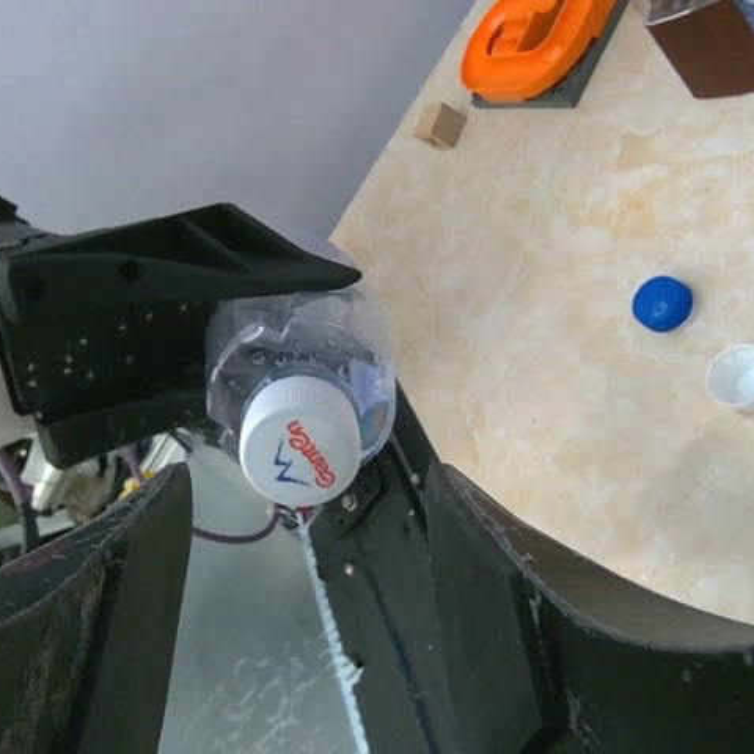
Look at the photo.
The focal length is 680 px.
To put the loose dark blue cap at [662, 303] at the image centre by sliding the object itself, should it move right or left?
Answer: left
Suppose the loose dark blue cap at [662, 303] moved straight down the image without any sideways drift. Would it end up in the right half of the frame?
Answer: yes
